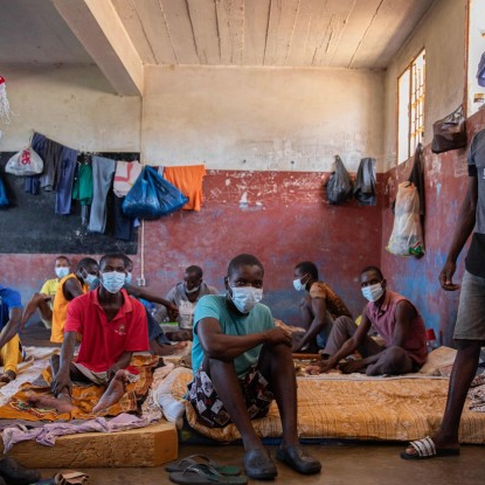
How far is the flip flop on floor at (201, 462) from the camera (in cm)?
292.9
